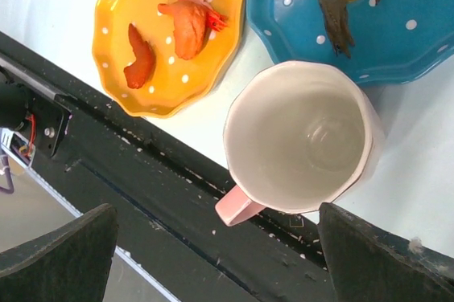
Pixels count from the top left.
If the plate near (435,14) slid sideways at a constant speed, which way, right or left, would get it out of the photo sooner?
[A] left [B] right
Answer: [B] right
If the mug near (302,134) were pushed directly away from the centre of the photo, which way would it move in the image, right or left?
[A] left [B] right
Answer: [B] right
